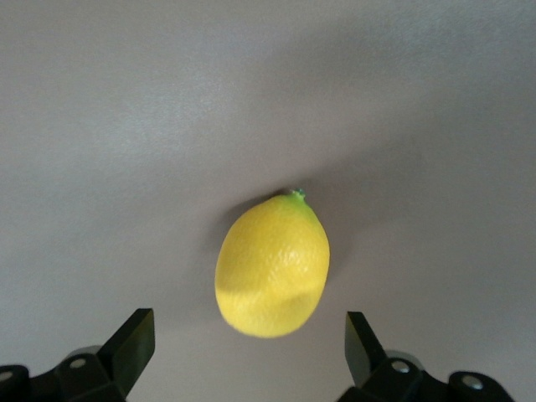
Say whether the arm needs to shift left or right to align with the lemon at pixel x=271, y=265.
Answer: Right
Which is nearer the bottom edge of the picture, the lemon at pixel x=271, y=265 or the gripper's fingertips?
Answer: The gripper's fingertips
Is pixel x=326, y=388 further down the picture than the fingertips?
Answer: Yes
